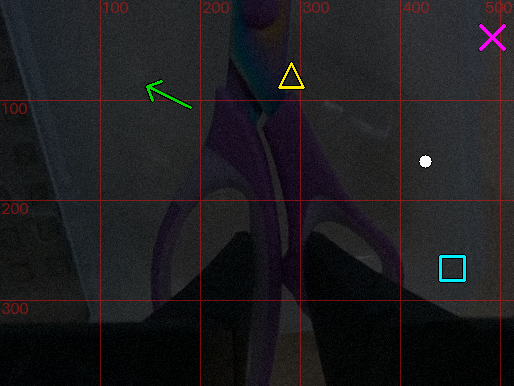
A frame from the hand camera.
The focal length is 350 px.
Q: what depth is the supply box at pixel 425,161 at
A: 14.2 cm.
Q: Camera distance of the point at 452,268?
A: 15.1 cm.
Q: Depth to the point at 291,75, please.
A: 13.6 cm.
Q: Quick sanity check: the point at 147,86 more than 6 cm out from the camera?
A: Yes.
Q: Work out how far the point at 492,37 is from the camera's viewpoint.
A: 13.2 cm.
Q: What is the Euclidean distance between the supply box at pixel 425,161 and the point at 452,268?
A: 4.9 cm.
